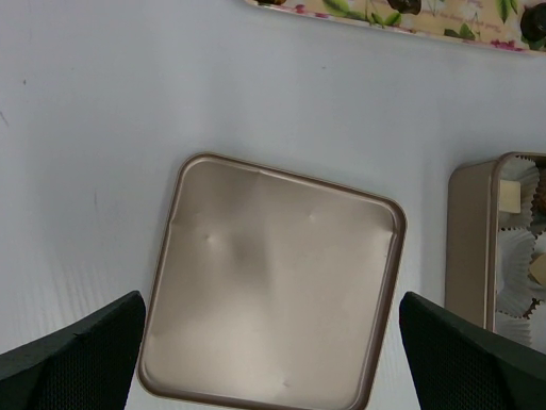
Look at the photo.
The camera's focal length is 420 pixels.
Turning the picture 90 degrees anticlockwise into portrait, which half would hold the tray at 465,19, the bottom or top? -> top
Could the gripper sweep through the whole left half of the photo and hit the part of the tray at 465,19? -> no
